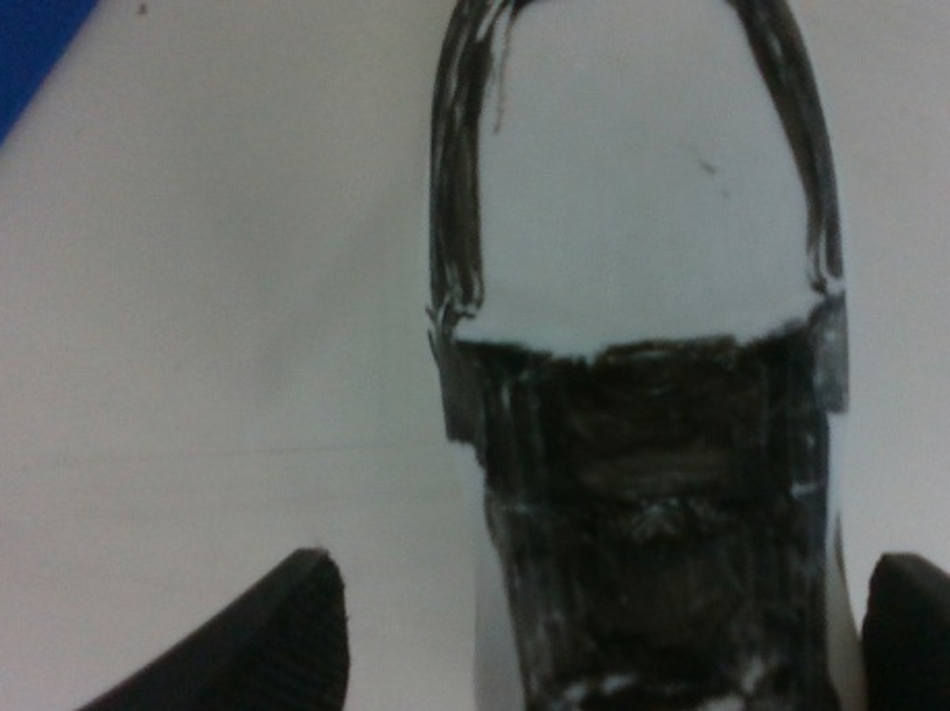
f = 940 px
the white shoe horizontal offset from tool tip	Right by 0.3 centimetres.
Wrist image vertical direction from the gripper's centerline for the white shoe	Up.
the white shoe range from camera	9.7 centimetres.
